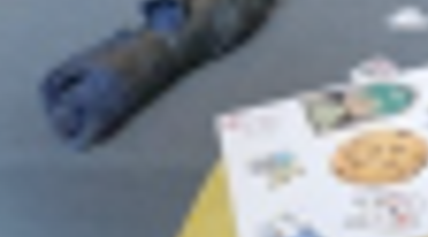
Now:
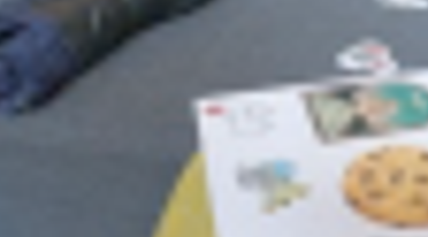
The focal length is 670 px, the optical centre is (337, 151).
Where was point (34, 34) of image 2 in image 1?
[95, 80]
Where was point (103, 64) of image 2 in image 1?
[156, 102]
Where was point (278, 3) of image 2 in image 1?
[302, 37]
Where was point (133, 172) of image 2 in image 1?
[186, 185]
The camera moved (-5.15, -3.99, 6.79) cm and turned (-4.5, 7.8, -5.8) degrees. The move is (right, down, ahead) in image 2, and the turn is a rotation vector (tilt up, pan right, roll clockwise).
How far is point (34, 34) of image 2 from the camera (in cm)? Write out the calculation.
Match in image 1: (95, 80)
Lens distortion: too large to triangulate
Depth by eye: about 37.3 cm
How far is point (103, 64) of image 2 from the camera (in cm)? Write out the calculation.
Match in image 1: (156, 102)
Lens distortion: too large to triangulate
Depth by eye: about 42.9 cm
